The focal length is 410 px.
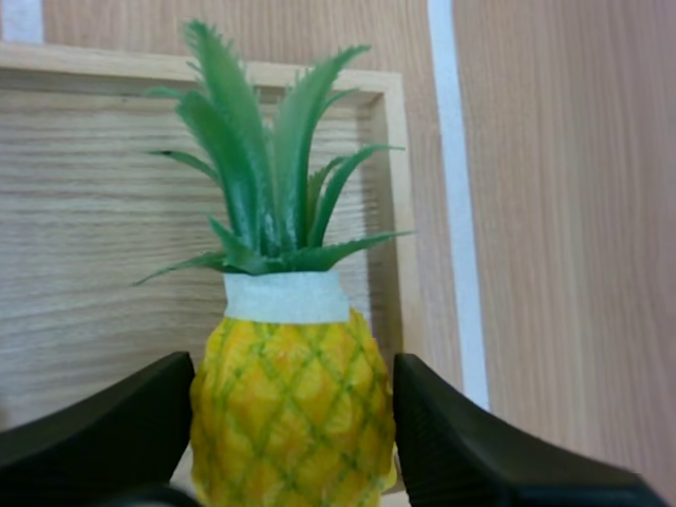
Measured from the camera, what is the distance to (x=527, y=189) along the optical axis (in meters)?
0.20

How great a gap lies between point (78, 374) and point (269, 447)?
8.3cm

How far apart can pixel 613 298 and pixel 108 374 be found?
229 millimetres

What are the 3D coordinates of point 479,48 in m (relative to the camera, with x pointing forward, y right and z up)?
(0.192, 0.065, 0.099)

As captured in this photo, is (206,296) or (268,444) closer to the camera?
(268,444)

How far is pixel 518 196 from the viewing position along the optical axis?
0.19 m

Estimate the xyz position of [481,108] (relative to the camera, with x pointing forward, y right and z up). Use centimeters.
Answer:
(19.1, 6.6, 7.0)

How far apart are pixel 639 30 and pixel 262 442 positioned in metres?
0.28

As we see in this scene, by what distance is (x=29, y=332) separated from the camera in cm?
12.9

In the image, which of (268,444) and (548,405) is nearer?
(268,444)

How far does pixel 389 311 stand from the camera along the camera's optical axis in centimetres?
15.7

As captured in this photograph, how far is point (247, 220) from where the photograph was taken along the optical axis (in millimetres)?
98

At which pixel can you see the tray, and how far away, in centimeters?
(94, 232), 13.5 centimeters

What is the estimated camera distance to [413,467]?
0.305 ft

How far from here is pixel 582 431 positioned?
198mm

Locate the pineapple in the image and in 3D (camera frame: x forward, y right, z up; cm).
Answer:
(289, 424), at (8.8, -1.1, -3.6)

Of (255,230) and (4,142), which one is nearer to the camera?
(255,230)

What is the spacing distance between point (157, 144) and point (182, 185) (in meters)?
0.02

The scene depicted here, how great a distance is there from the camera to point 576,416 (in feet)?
0.65
